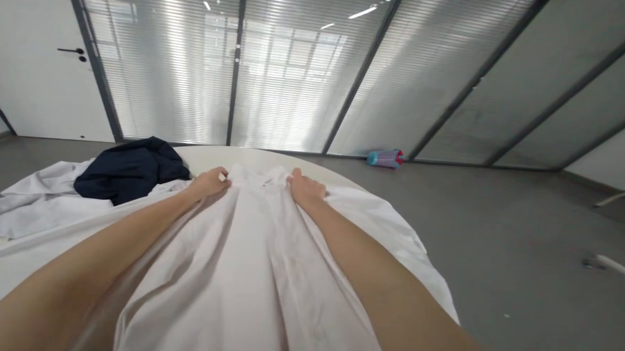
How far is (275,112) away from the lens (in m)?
6.013

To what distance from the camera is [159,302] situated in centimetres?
21.7

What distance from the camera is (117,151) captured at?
0.459m

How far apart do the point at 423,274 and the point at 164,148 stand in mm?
672

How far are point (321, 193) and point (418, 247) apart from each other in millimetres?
216

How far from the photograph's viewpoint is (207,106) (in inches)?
187.67

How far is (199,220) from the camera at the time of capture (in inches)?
13.37

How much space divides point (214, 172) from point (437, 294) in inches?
18.05

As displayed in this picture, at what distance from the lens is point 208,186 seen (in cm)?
41.2

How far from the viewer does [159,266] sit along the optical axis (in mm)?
241

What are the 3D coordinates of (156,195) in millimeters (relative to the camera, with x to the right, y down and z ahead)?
(-317, 56, 392)

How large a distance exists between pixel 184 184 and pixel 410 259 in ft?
1.561

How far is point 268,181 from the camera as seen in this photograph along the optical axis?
0.545m

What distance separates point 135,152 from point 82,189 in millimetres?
176

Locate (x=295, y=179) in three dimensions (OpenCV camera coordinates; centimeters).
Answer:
(-4.1, 1.3, 53.7)

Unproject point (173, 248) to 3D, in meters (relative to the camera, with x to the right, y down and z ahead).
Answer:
(-0.192, 0.138, 0.274)

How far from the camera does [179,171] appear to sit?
47.5cm
